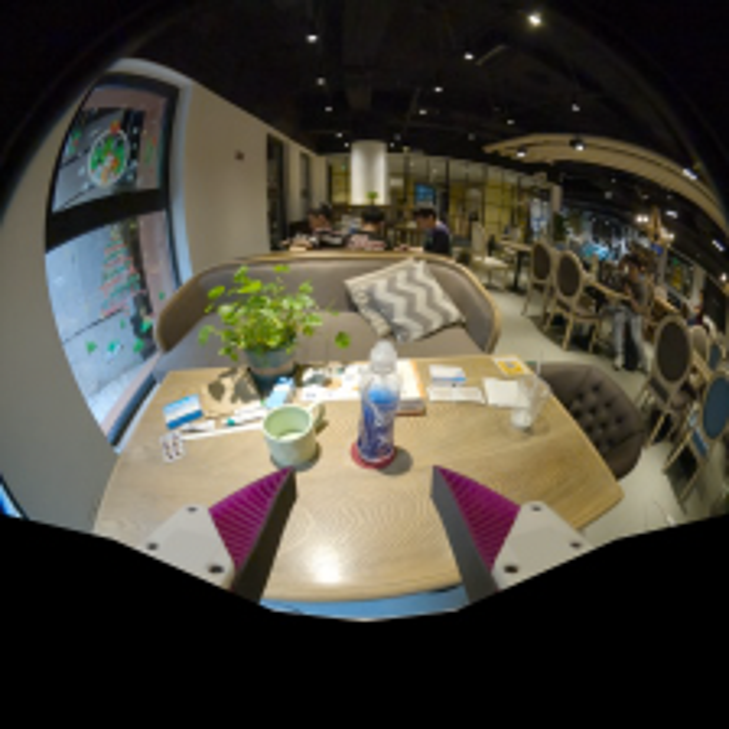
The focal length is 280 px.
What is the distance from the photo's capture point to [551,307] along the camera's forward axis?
269.4 cm

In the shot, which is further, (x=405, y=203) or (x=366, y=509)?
(x=405, y=203)

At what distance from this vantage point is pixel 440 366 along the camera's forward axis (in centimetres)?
80.4

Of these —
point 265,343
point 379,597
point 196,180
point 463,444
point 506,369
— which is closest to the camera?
point 379,597

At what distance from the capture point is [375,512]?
43.9 cm

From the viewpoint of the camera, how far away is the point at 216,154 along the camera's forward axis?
5.514ft

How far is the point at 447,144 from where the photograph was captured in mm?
4392

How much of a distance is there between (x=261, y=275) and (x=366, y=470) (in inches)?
56.87

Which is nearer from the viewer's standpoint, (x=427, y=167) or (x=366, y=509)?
(x=366, y=509)

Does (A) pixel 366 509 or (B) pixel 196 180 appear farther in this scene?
(B) pixel 196 180

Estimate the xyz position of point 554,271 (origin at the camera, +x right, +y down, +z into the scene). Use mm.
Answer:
(1993, -964, 2400)

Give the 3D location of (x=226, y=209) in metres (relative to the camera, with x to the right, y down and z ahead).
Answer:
(-1.311, -1.431, 2.136)

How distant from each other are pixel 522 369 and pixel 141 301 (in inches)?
77.59

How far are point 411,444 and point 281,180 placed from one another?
456.2 centimetres

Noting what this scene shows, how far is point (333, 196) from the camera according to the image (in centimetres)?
540.0

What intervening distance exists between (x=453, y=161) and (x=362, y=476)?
6.44 metres

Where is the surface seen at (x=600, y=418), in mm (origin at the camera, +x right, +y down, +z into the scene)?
(928, 219, 813)

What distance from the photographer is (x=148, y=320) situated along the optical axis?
135.8 cm

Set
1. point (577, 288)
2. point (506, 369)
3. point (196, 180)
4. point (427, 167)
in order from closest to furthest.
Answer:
1. point (506, 369)
2. point (196, 180)
3. point (577, 288)
4. point (427, 167)

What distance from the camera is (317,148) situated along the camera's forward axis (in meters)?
4.59

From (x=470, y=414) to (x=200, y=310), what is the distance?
5.310 feet

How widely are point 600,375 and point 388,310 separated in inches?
43.09

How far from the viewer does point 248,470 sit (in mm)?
499
